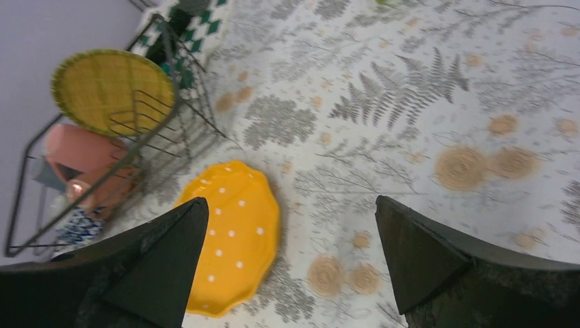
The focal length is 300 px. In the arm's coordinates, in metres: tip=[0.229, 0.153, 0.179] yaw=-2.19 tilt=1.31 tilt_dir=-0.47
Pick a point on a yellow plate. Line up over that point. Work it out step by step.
Yellow plate: pixel (242, 236)
Going straight down, the gripper lands at: (382, 246)
Error right in the picture ~ -0.169 m
Error up in the picture ~ 0.025 m
Picture right, in the arm's axes = (cos(yaw), sin(yaw)) = (cos(-2.19), sin(-2.19)) = (-0.580, -0.814)
Picture up, in the arm's axes = (-sin(yaw), cos(yaw)) = (0.814, -0.580)
Move = error right * picture right + error up * picture up = -0.169 * (-0.580, -0.814) + 0.025 * (0.814, -0.580) = (0.118, 0.123) m
Target = tip + move = (0.229, 0.153) + (0.118, 0.123) = (0.347, 0.276) m
Length of the move = sqrt(0.118**2 + 0.123**2) = 0.170 m
Lined up before moving (within 0.02 m)? 0.170 >= 0.02, so no
